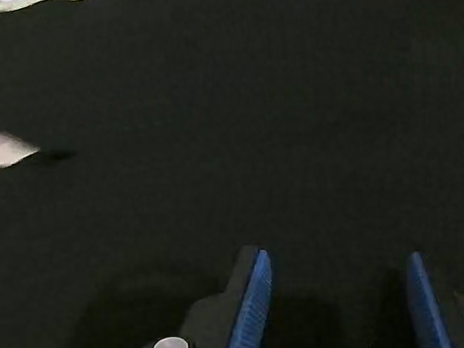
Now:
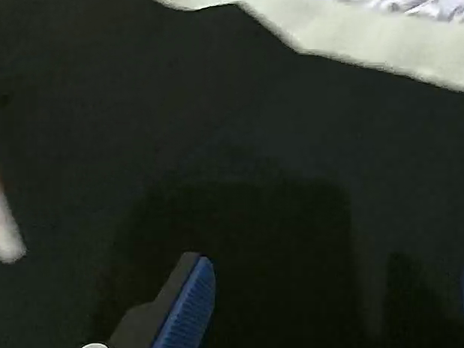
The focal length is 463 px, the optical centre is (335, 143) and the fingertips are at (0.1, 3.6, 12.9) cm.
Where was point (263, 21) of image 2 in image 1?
out of view
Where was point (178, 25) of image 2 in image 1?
[94, 7]
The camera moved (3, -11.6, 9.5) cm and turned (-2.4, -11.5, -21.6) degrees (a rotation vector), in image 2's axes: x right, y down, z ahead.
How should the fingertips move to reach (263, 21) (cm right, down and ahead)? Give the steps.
In image 1: out of view, so can't triangulate
Estimated depth ~ 26.3 cm
Right of the camera ~ -4.3 cm
Down from the camera ~ -7.2 cm
Offset = (right, down, depth) - fingertips = (-4.3, -7.2, 26.3) - (0.1, 3.6, 12.9) = (-4.4, -10.8, 13.4) cm
Between the fingers? no
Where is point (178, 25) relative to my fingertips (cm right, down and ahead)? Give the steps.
In image 1: (94, 7)
Lens distortion: too large to triangulate
Estimated depth ~ 26.7 cm
Right of the camera ~ -9.7 cm
Down from the camera ~ -7.3 cm
Offset = (right, down, depth) - fingertips = (-9.7, -7.3, 26.7) - (0.1, 3.6, 12.9) = (-9.8, -10.9, 13.8) cm
Between the fingers? no
